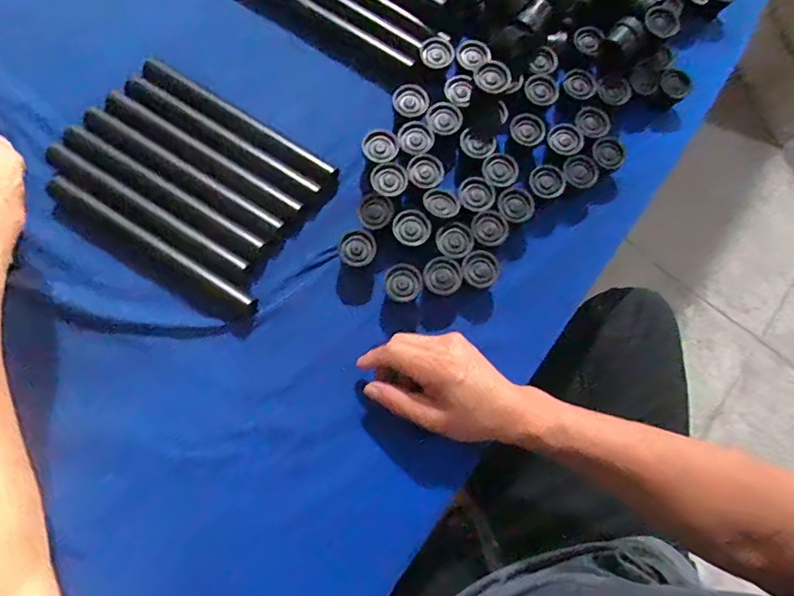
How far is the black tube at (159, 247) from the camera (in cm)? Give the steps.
Opposite edges: (49, 184), (253, 312)
True span ~ 22.4 cm
Apparent span = sqrt((253 - 49)**2 + (312 - 184)**2) = 241 px
Focal length ~ 500 px
Depth = focal length * true span / apparent span = 500 * 22.4 / 241 = 46.5 cm
